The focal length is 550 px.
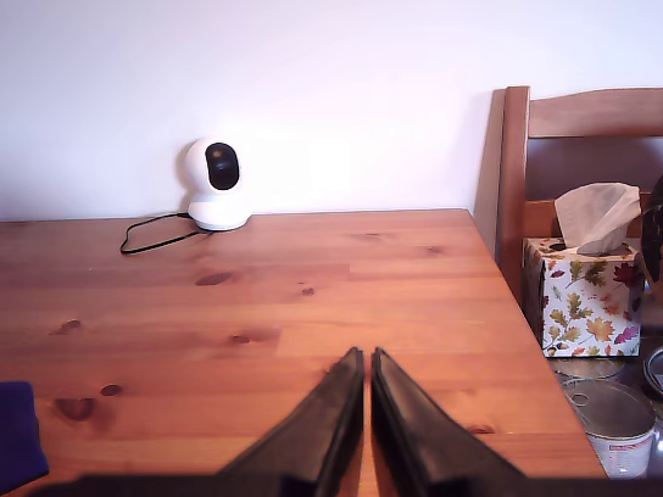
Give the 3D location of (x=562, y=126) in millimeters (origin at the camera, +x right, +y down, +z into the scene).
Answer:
(319, -170, 754)

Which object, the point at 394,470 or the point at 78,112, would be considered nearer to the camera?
the point at 394,470

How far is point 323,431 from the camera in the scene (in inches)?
3.58

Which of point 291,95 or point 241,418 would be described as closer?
point 241,418

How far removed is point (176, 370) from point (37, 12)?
1.869 feet

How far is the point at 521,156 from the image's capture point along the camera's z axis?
2.480 ft

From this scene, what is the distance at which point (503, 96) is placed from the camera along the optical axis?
78.1 centimetres

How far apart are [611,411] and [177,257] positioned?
528 mm

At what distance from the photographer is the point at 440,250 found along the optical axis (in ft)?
2.40

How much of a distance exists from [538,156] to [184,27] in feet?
1.72

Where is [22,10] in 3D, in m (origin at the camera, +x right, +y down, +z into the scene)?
(-0.408, -0.316, 0.754)

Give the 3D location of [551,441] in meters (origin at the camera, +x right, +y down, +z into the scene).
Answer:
(0.153, 0.135, 0.382)

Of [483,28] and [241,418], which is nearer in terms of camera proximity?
[241,418]

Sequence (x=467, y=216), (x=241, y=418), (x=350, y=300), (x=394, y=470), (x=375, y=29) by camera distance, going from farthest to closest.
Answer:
1. (x=467, y=216)
2. (x=375, y=29)
3. (x=350, y=300)
4. (x=241, y=418)
5. (x=394, y=470)

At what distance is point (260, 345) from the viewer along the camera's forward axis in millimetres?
505

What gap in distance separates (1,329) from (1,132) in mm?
403

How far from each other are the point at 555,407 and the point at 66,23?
75.7 cm

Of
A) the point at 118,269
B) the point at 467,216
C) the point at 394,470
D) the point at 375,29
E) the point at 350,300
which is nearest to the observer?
the point at 394,470

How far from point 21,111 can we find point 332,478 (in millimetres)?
867

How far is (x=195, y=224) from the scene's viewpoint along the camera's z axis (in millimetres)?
825

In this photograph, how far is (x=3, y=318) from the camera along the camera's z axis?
1.803ft

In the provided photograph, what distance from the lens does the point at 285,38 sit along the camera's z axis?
2.512ft

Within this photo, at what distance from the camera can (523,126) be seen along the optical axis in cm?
74.7
